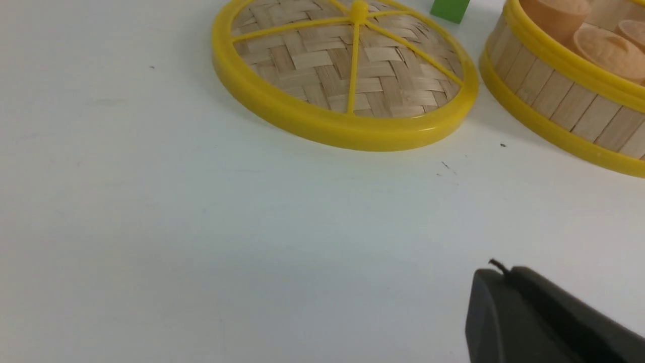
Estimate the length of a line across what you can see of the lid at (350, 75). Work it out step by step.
Actual size ≈ 21.3 cm
Edges: (216, 75), (476, 75)
Size in the image = 476 − 216 = 260 px
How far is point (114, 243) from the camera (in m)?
0.225
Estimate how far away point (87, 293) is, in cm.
20.5
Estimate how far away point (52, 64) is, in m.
0.312
